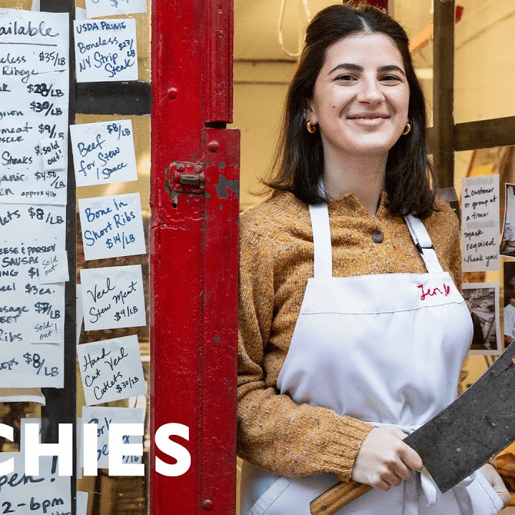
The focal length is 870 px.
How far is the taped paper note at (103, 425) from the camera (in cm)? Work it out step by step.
Opposite edges: (81, 421), (144, 421)
True size ≈ 13.6 cm
Apparent size = 144 − 81 = 63 px
Depth = focal length × true size ÷ apparent size = 870 × 13.6 ÷ 63 = 187.8 cm
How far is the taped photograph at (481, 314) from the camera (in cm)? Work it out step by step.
Opposite edges: (480, 282), (483, 355)
True size ≈ 24.1 cm
Apparent size = √((483 − 480)² + (355 − 282)²) = 73 px
Depth = focal length × true size ÷ apparent size = 870 × 24.1 ÷ 73 = 287.2 cm
